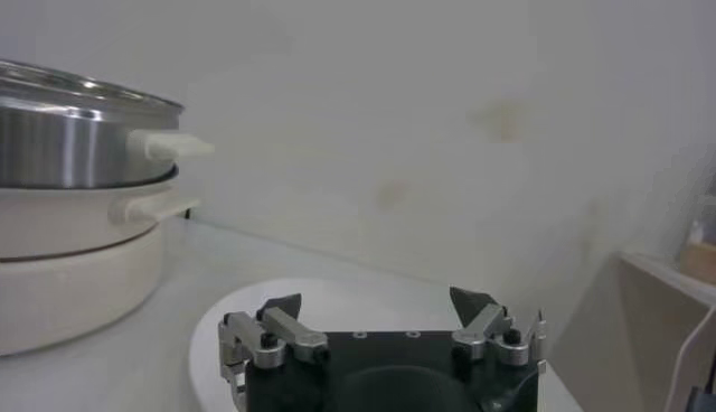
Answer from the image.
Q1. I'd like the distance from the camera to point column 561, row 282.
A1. Approximately 27.6 inches

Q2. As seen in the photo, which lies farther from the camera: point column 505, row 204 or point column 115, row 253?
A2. Point column 505, row 204

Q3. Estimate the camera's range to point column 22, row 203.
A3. Approximately 10.7 inches

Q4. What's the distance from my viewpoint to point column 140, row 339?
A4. Approximately 14.3 inches

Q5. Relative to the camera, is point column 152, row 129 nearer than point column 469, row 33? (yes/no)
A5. Yes

